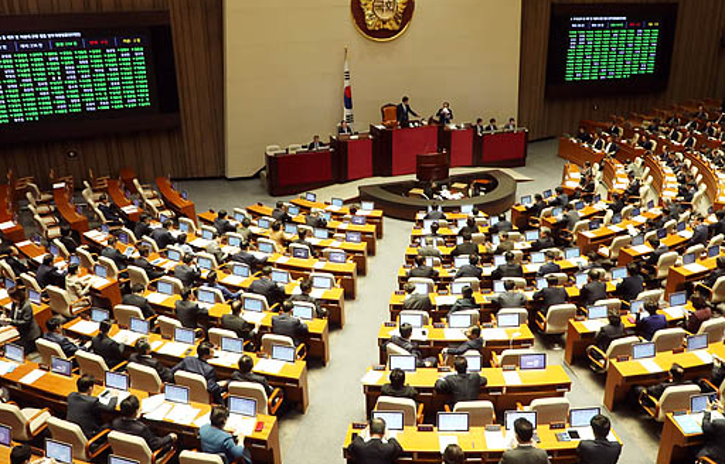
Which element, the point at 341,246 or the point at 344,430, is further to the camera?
the point at 341,246

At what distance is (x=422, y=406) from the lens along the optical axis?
22.9ft

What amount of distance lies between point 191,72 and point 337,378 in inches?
469

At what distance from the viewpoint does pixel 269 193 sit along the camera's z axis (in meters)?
17.0

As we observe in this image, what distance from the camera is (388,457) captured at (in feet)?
19.6

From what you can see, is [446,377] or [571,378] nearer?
[446,377]

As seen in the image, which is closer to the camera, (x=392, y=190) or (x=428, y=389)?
(x=428, y=389)

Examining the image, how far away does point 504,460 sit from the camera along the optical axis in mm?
5814

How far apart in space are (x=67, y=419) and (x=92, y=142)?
39.7 ft

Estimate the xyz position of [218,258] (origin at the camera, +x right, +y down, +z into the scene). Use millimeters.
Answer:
(-2538, 466, 11394)

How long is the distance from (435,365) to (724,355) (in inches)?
138

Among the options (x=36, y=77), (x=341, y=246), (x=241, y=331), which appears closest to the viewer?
(x=241, y=331)

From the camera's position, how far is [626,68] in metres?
22.2

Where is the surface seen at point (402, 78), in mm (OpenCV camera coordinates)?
(1216, -4596, 19197)

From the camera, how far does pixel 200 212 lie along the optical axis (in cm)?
1614

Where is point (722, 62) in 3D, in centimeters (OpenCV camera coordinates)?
(1381, -648, 2417)

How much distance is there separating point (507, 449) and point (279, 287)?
15.5ft

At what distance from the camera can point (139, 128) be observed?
17.3 meters

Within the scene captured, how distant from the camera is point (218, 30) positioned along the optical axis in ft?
57.8

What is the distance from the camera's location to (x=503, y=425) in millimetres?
6627

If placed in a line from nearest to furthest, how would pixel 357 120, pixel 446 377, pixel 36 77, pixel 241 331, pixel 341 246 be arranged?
pixel 446 377 < pixel 241 331 < pixel 341 246 < pixel 36 77 < pixel 357 120

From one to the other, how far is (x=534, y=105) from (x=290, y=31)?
8.95 m

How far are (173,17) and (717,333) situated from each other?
14845 mm
